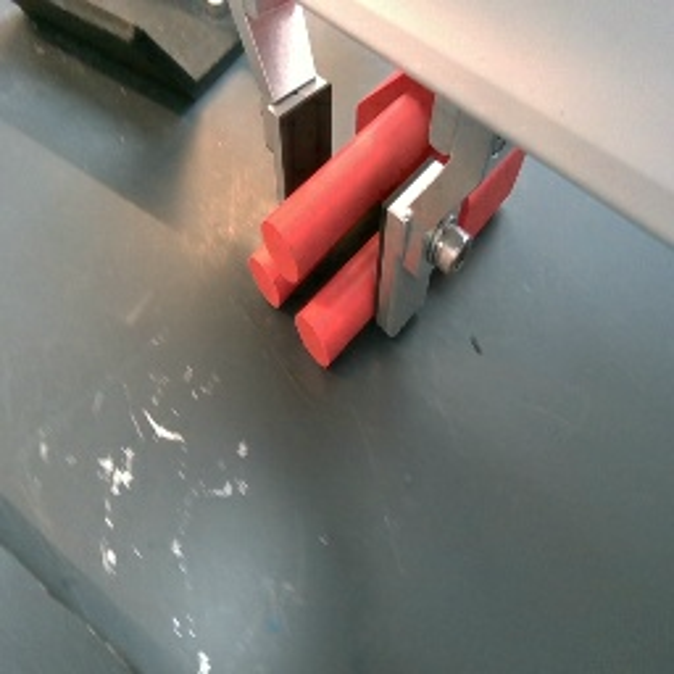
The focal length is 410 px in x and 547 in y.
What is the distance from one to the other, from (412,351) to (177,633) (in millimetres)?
94

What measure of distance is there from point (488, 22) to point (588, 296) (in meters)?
0.120

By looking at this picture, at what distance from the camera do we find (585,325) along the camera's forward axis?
0.150m

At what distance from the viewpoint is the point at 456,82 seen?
72 millimetres

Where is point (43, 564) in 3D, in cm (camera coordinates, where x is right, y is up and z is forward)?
(-7.6, -4.6, 10.8)

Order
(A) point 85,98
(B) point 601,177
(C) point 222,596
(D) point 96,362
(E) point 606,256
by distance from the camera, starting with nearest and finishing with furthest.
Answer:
(B) point 601,177 → (C) point 222,596 → (D) point 96,362 → (E) point 606,256 → (A) point 85,98

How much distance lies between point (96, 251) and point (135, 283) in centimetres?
2.1

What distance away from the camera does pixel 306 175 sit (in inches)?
5.96

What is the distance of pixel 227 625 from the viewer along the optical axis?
4.12 inches

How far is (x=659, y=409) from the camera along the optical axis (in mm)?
137

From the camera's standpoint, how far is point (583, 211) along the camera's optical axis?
0.176 meters

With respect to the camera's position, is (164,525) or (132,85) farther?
(132,85)

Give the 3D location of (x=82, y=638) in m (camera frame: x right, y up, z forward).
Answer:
(-0.057, -0.052, 0.093)

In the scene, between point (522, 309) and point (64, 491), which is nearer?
point (64, 491)

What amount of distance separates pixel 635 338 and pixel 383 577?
11.5 cm

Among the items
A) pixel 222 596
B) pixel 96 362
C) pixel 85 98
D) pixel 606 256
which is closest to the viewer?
pixel 222 596

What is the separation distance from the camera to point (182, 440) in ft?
0.409

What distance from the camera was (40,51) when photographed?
208 mm

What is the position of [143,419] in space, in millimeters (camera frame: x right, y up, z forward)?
(-58, -19, 127)

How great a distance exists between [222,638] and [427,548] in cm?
5.7

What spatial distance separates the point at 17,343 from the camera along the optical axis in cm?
13.6

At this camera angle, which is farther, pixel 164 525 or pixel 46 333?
pixel 46 333

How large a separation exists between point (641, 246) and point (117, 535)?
8.19 inches
